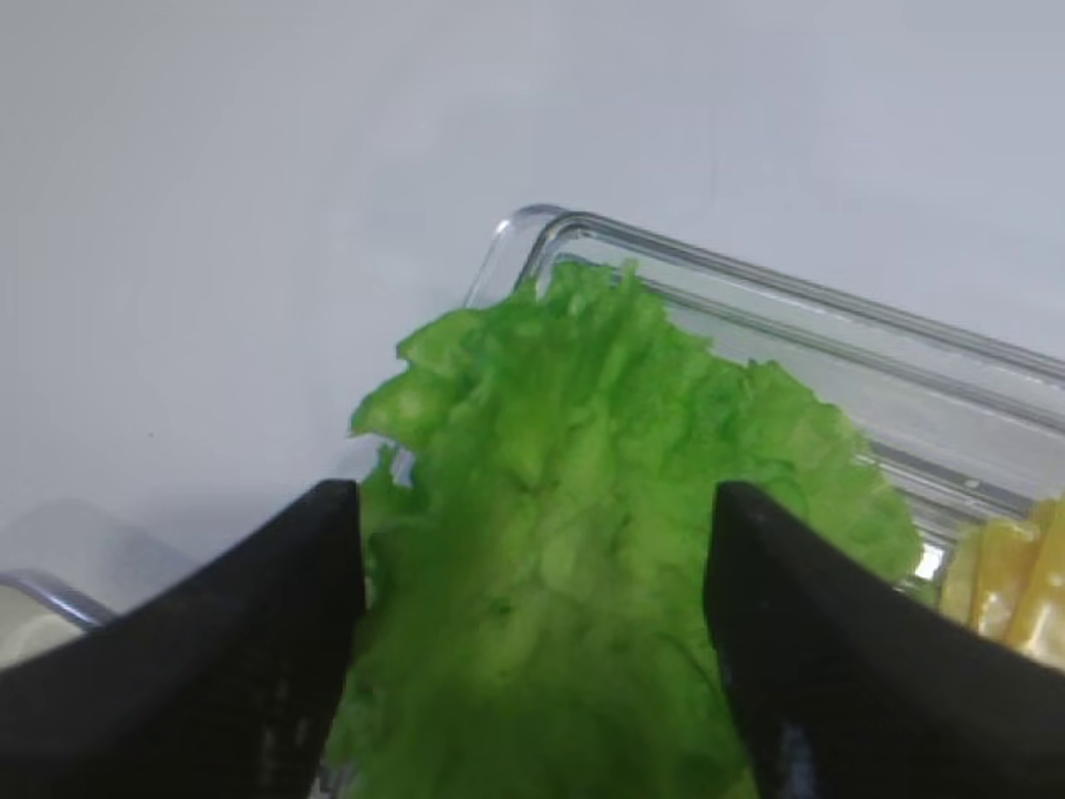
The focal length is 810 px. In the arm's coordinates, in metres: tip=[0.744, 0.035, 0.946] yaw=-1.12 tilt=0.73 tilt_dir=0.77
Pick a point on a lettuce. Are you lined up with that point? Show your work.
Lettuce: pixel (599, 551)
Going straight down, the gripper lands at: (594, 565)
Offset right in the picture ~ 0.000 m
Offset up in the picture ~ 0.003 m
Picture right, in the arm's axes = (cos(yaw), sin(yaw)) = (cos(-1.12), sin(-1.12)) = (0.436, -0.900)
Picture up, in the arm's axes = (-sin(yaw), cos(yaw)) = (0.900, 0.436)
Move = offset right * picture right + offset up * picture up = 0.000 * (0.436, -0.900) + 0.003 * (0.900, 0.436) = (0.003, 0.001) m
New position = tip + move = (0.744, 0.035) + (0.003, 0.001) = (0.747, 0.036) m
Distance to move = sqrt(0.003**2 + 0.001**2) = 0.003 m
Lined up (within 0.02 m)? 0.003 < 0.02, so yes
